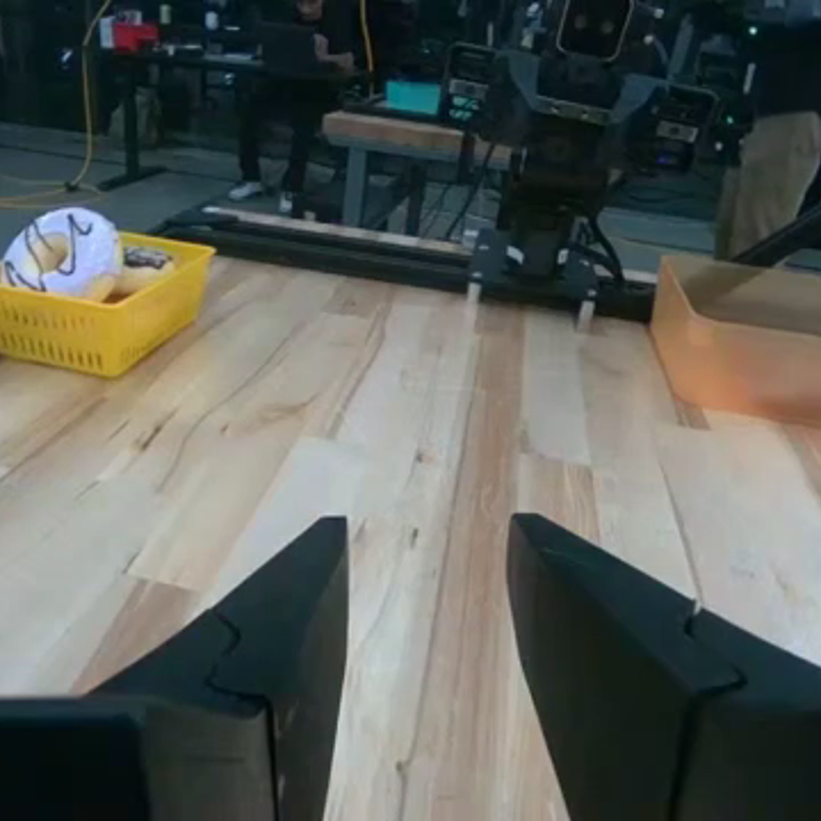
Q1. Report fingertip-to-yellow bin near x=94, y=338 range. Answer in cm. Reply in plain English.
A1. Around 42.0 centimeters to the yellow bin near x=94, y=338.

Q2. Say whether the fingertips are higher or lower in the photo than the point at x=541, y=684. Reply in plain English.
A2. In the photo, the fingertips appear higher than the point at x=541, y=684.

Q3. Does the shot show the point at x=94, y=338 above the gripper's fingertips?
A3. Yes.

